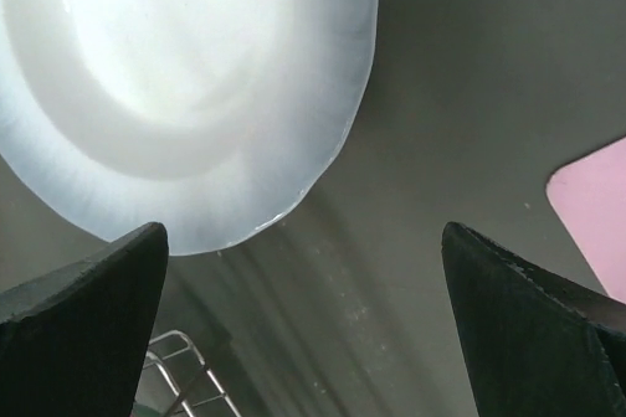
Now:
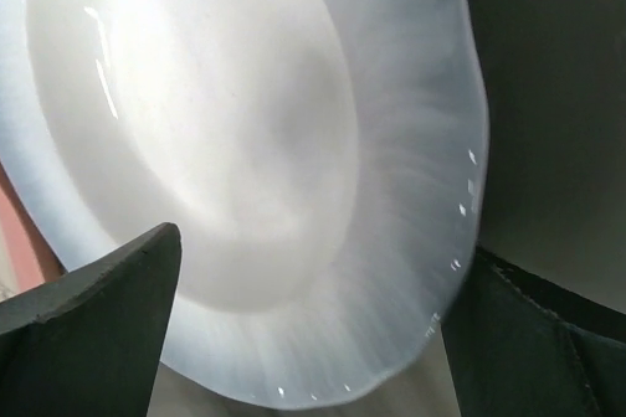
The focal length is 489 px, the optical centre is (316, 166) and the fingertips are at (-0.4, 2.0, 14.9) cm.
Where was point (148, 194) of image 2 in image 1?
[98, 101]
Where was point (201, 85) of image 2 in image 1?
out of view
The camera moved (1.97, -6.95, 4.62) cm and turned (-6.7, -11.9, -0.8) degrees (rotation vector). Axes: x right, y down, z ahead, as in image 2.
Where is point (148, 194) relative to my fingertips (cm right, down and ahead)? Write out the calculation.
In image 1: (98, 101)
Lens distortion: small
With the camera's turn undone = (98, 101) rotated by (6.7, 11.9, 0.8) degrees = (209, 46)
Shift in y = 46 - 194 = -148 px
Pixels from centre = 46 - 166 = -120 px
Depth = (focal length · move down - pixels from centre · move ahead) / shift = (489 · (-6.95) - (-120) · 4.62) / (-148) = (-3398.55 - (-554.4)) / (-148) = -2844.15 / (-148) = 19.2 cm
Right of the camera = (x - centre x) · depth / focal length = (148 - 316) · 19.2 / 489 = -6.6 cm
Down from the camera = (y - centre y) · depth / focal length = (194 - 166) · 19.2 / 489 = 1.1 cm
Offset = (right, down, depth) - fingertips = (-6.6, 1.1, 19.2) - (-0.4, 2.0, 14.9) = (-6.2, -0.9, 4.3) cm
Between the fingers? no
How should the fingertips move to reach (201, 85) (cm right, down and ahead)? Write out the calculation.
In image 1: out of view, so can't triangulate
Depth ≈ 15.7 cm
Right of the camera = (x - centre x) · depth / focal length = (201 - 316) · 15.7 / 489 = -3.7 cm
Down from the camera = (y - centre y) · depth / focal length = (85 - 166) · 15.7 / 489 = -2.6 cm
Offset = (right, down, depth) - fingertips = (-3.7, -2.6, 15.7) - (-0.4, 2.0, 14.9) = (-3.3, -4.6, 0.8) cm
Between the fingers? no
